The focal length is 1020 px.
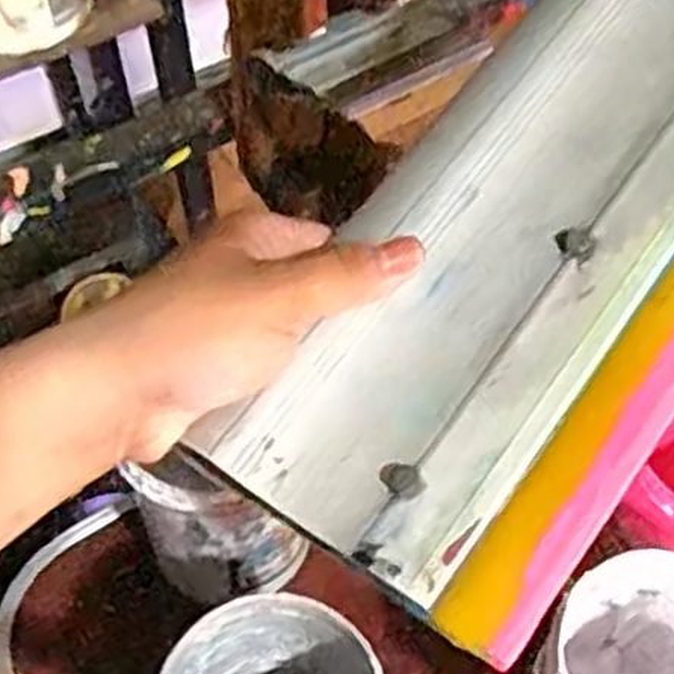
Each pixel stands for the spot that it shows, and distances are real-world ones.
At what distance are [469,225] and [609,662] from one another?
0.336 m

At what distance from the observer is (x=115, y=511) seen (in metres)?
0.627

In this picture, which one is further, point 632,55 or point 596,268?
point 632,55

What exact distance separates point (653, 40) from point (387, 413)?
17.8 cm

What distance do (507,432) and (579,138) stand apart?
0.380 feet

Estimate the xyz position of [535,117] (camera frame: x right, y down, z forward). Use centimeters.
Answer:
(7.0, -7.7, 36.1)

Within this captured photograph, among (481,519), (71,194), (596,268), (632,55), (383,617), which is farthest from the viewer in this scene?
(71,194)

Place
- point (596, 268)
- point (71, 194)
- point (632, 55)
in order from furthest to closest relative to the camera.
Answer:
point (71, 194)
point (632, 55)
point (596, 268)

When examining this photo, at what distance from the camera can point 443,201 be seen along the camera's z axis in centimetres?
34.7

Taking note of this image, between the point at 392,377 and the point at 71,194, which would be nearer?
the point at 392,377

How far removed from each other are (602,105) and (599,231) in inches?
2.17

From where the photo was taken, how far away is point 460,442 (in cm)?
30.4

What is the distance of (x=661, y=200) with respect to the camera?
339 millimetres

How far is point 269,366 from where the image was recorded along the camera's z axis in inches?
12.15

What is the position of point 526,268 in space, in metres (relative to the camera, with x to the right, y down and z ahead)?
(0.062, -0.022, 0.333)

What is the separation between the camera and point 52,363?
29.7cm

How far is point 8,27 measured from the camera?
2.383 feet

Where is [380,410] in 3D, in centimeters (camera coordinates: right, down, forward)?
(1.3, 2.3, 31.5)

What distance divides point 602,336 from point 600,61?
0.114m

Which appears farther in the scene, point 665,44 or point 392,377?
point 665,44

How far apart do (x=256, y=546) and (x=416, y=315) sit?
0.800ft

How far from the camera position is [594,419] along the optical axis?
308mm

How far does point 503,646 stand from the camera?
27.5 cm
